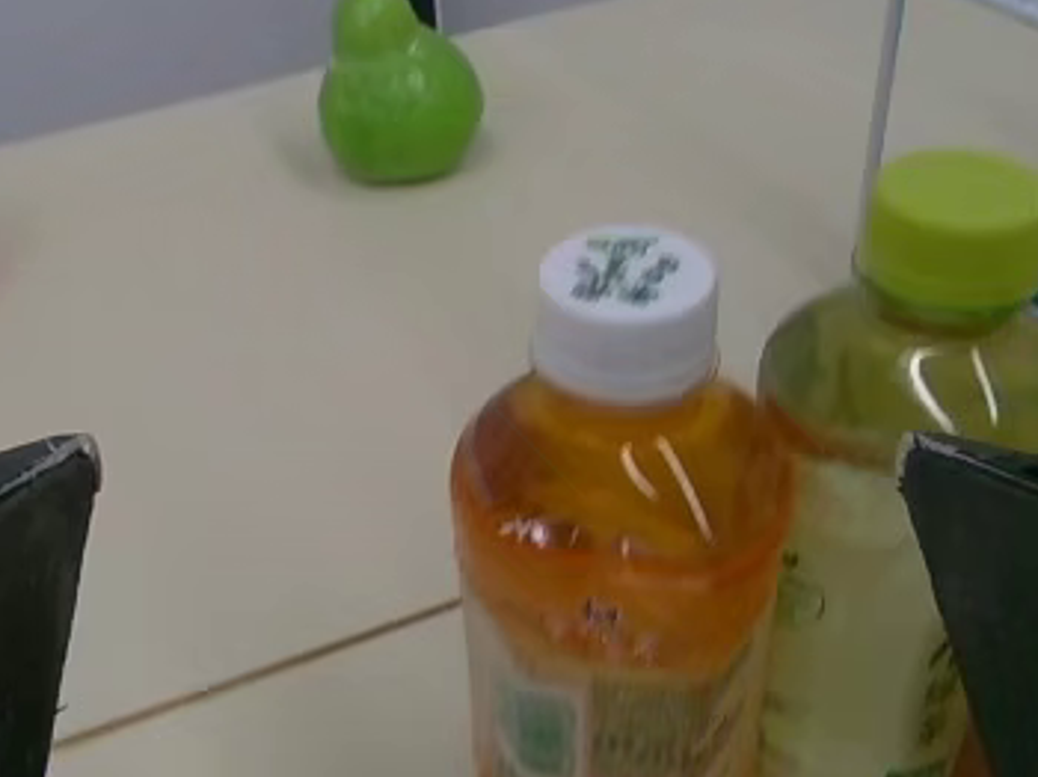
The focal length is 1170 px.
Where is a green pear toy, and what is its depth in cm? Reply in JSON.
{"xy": [401, 99], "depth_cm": 51.2}
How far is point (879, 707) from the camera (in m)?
0.24
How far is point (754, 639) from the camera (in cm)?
21.1
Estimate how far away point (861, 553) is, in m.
0.22
